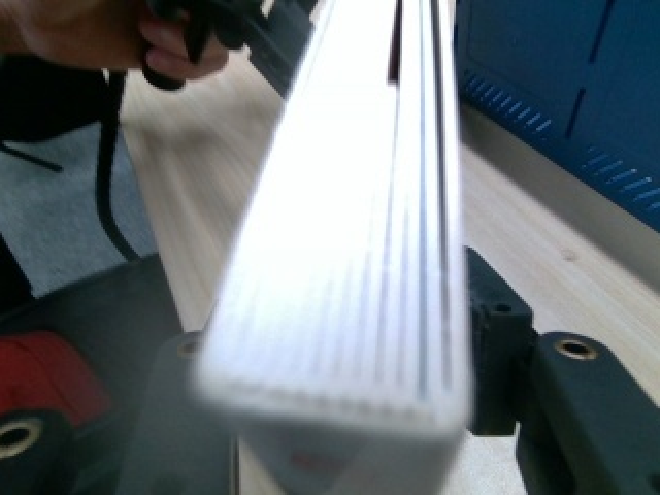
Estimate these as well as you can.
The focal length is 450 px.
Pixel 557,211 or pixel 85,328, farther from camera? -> pixel 85,328
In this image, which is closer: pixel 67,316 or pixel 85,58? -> pixel 85,58
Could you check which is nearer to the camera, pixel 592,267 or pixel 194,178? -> pixel 592,267
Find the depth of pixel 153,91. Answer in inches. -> around 12.6 inches
